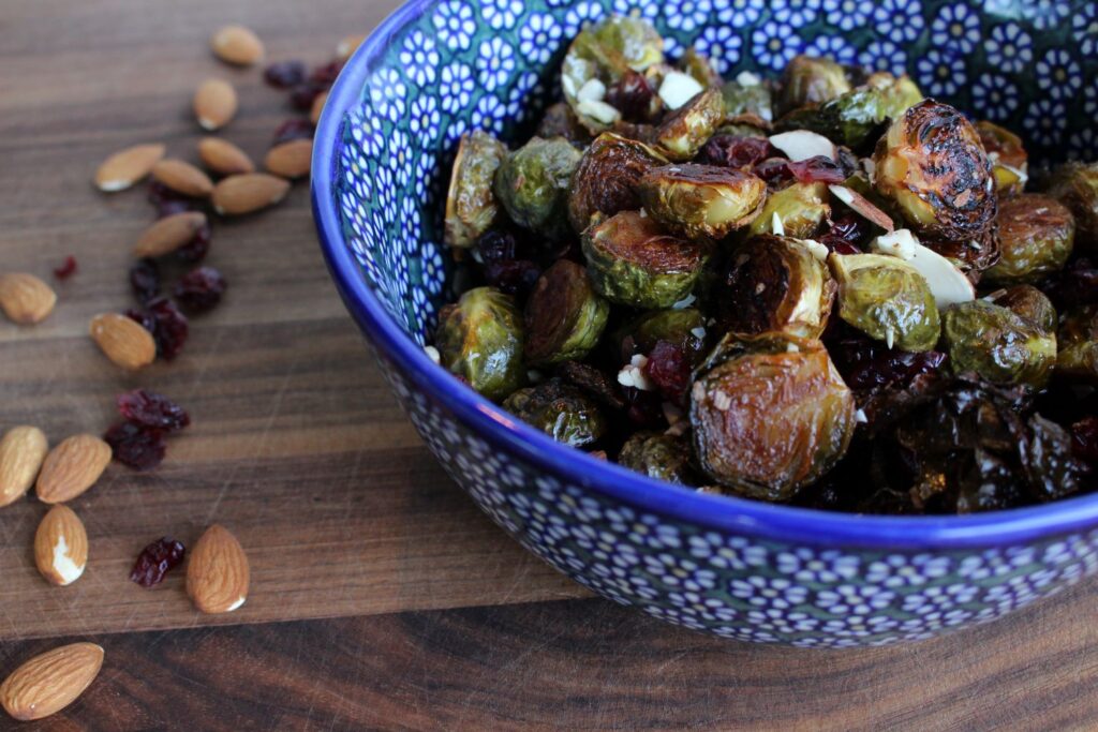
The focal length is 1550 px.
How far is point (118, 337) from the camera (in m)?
0.394
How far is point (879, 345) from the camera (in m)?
0.313
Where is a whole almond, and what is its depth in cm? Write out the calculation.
Pixel: (218, 572)
Opposite edges: (217, 612), (218, 524)
Span in the image = √((218 − 217)² + (612 − 524)²) = 88 px
Physical span ≈ 2.0 cm
Distance = focal length × physical span / span in the image = 1550 × 2.0 / 88 = 35.2 cm
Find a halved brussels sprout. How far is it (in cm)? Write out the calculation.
Pixel: (769, 415)
Opposite edges: (729, 486), (813, 340)
Span in the image = √((813 − 729)² + (486 − 340)²) = 168 px
Physical span ≈ 3.2 cm
Distance = focal length × physical span / span in the image = 1550 × 3.2 / 168 = 29.5 cm
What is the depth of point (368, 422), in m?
0.380
